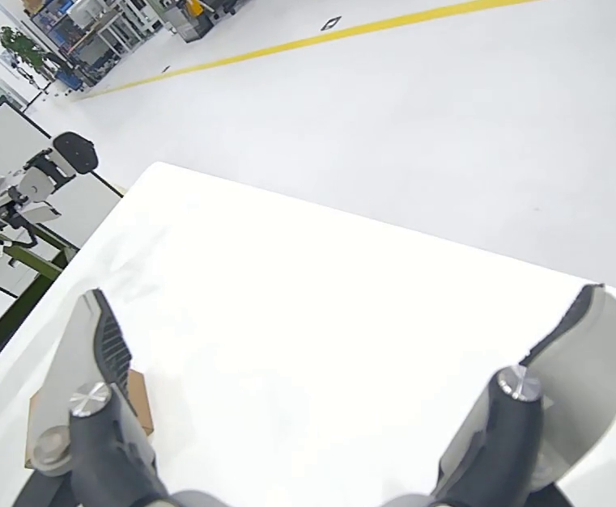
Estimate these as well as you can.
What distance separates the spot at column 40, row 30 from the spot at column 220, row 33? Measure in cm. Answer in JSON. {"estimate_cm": 292.7}
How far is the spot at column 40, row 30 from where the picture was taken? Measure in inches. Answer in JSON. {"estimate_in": 190.7}
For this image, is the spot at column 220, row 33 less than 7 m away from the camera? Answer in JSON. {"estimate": true}
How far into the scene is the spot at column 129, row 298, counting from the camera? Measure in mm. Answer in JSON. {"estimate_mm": 562}
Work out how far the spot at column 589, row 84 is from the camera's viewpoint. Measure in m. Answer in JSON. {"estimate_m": 1.104}
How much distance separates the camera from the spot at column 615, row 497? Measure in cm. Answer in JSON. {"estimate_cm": 17.1}
